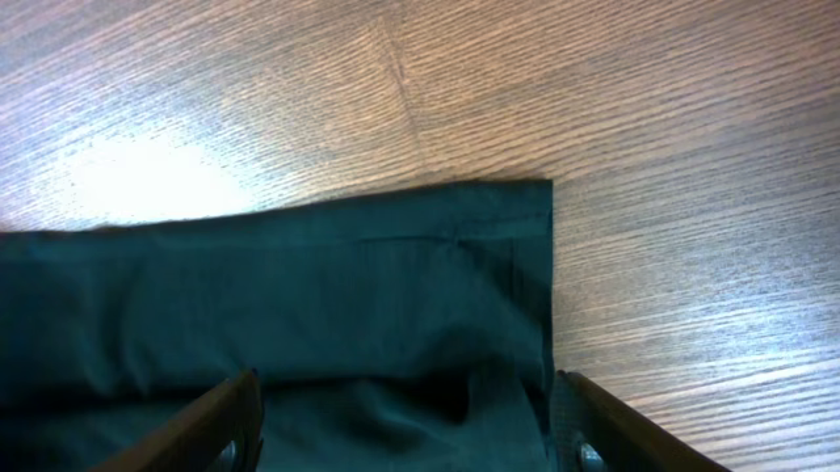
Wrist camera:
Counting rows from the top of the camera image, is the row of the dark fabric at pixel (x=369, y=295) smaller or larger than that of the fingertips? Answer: smaller
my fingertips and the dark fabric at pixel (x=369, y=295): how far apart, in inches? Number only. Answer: 5.3
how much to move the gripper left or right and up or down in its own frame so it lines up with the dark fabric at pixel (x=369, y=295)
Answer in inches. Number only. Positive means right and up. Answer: [-1.0, -2.1]
